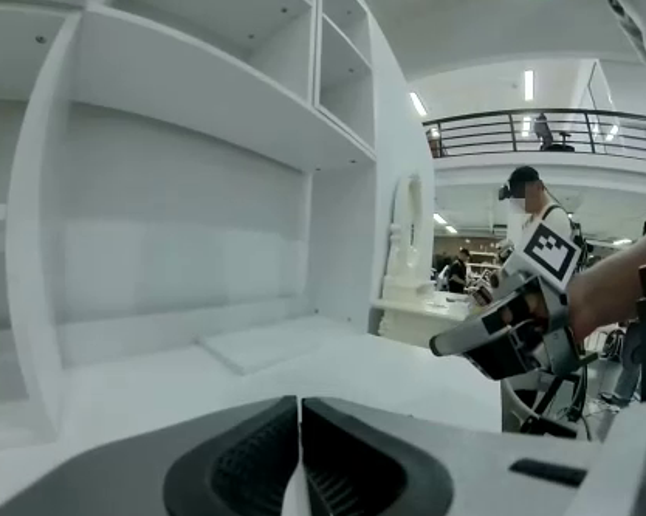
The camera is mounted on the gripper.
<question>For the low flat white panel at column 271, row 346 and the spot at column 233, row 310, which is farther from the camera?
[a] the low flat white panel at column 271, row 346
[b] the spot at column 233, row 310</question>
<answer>b</answer>
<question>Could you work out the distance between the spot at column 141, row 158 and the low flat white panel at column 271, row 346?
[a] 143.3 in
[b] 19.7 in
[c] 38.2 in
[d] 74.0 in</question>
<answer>b</answer>
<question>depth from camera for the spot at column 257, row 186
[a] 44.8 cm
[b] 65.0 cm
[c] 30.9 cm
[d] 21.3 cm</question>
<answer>b</answer>
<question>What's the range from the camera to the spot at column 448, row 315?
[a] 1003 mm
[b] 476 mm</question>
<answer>a</answer>
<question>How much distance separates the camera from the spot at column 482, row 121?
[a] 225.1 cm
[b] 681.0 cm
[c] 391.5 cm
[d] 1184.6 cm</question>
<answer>c</answer>
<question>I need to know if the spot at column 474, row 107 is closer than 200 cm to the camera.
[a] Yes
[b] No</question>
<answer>b</answer>
